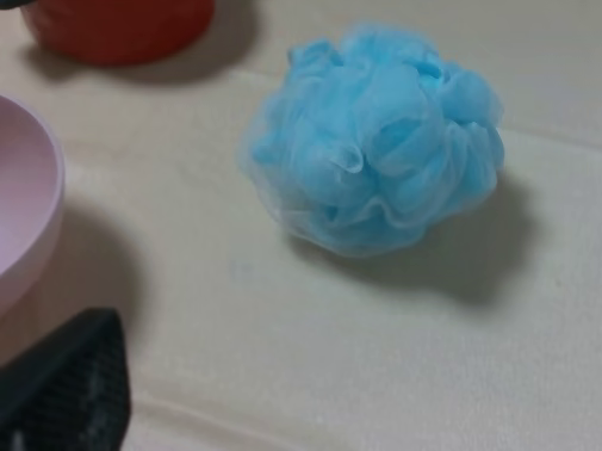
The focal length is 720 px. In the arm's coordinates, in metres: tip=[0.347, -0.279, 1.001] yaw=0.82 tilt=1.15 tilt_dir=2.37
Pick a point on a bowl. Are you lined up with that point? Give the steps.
Bowl: pixel (30, 149)
Going straight down, the gripper lands: below the image
Offset right in the image ≈ -0.175 m
Offset up in the image ≈ 0.225 m
Image right, in the arm's axes = (cos(yaw), sin(yaw)) = (cos(0.82), sin(0.82)) = (0.682, 0.731)
Image up, in the arm's axes = (-sin(yaw), cos(yaw)) = (-0.731, 0.682)
Move = offset right · image right + offset up · image up = -0.175 · (0.682, 0.731) + 0.225 · (-0.731, 0.682) = (-0.284, 0.026) m
Target = tip + move = (0.347, -0.279) + (-0.284, 0.026) = (0.063, -0.253) m
Distance to move = √((-0.284)² + 0.026²) = 0.285 m
Lined up (within 0.02 m)? 0.285 ≥ 0.02, so no
